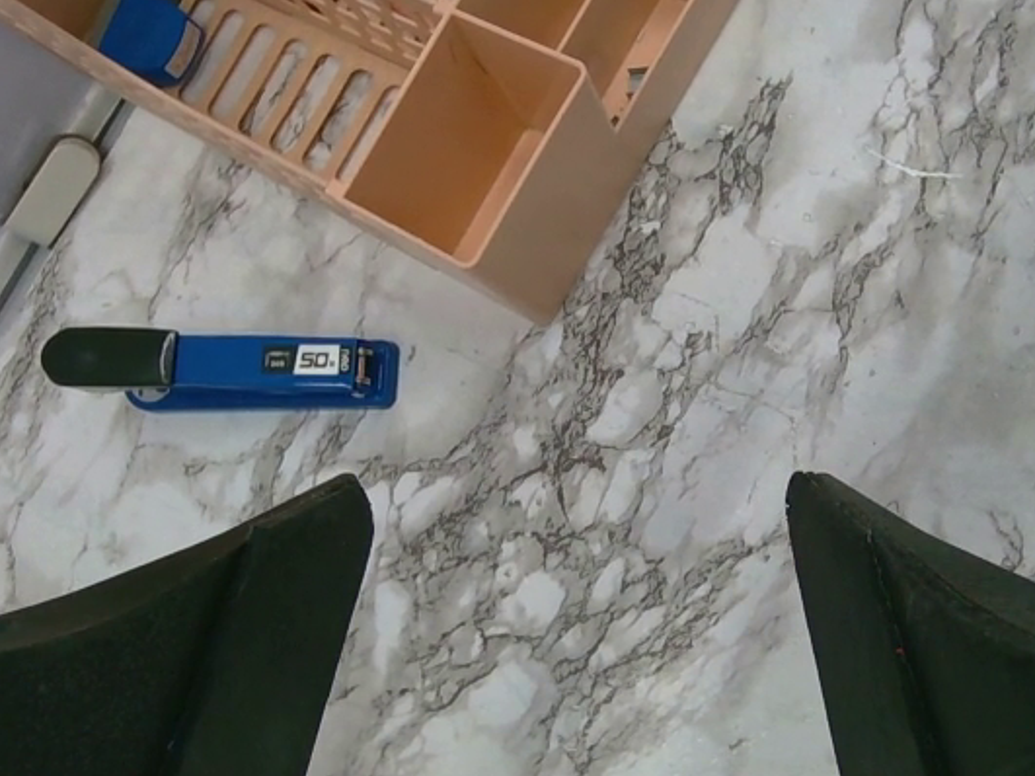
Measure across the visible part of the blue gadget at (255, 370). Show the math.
Real size: about 15.3 cm
Endpoints: (43, 370), (398, 370)
Apparent size = 398 - 43 = 355 px
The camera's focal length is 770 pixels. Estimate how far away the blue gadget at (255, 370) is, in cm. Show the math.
Depth = focal length * real size / apparent size = 770 * 15.3 / 355 = 33.2 cm
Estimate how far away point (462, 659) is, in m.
0.335
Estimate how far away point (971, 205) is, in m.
0.315
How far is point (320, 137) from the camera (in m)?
0.393
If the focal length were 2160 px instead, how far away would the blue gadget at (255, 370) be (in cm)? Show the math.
Depth = focal length * real size / apparent size = 2160 * 15.3 / 355 = 93.1 cm
